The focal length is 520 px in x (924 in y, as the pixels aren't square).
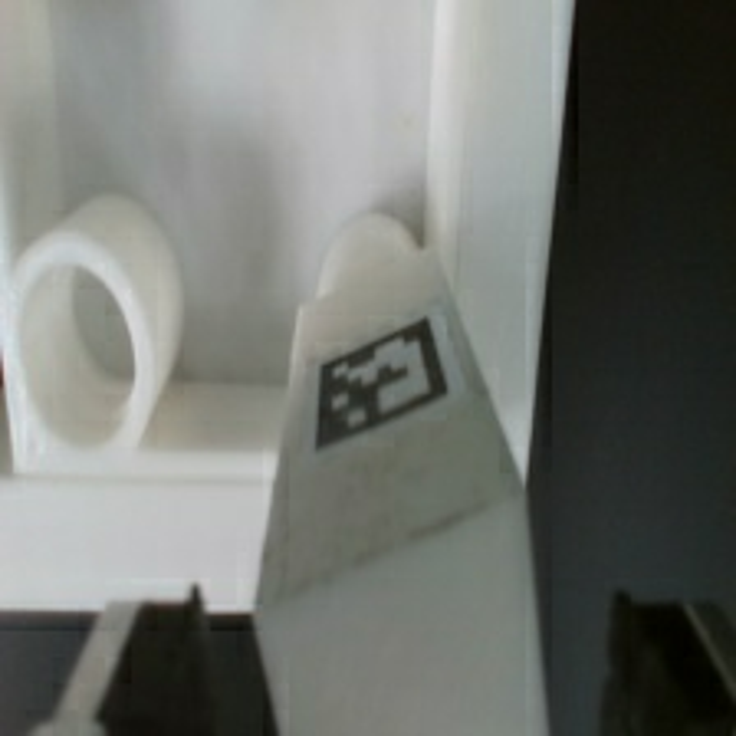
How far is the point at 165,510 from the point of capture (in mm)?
128

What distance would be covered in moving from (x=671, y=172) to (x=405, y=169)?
2.96 inches

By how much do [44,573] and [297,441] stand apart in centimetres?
8.6

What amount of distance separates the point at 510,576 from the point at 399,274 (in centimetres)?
5.9

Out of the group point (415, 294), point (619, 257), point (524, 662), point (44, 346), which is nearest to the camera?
point (524, 662)

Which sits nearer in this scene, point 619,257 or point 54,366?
point 54,366

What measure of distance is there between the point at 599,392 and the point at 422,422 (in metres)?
0.104

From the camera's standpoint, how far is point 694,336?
15.7 cm

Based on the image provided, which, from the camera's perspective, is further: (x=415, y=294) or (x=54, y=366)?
(x=54, y=366)

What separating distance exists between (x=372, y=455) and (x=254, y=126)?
0.081m

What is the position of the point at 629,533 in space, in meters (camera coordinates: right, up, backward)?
(0.083, -0.031, -0.170)

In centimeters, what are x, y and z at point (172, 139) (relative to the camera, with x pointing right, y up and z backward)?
(-5.2, 3.2, -13.4)

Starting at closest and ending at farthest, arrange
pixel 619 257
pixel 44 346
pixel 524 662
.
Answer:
pixel 524 662 → pixel 44 346 → pixel 619 257

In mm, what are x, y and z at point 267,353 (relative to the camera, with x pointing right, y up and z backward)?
(-30, 1, -147)

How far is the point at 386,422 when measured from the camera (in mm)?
77

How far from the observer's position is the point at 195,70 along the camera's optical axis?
13.1 centimetres

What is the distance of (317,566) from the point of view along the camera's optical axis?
0.063 m

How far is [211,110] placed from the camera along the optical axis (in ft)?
0.438

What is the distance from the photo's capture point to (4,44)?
109 millimetres

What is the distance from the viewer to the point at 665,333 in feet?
0.512

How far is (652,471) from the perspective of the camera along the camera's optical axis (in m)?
0.166

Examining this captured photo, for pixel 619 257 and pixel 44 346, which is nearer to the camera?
pixel 44 346

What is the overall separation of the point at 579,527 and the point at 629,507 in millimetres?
16
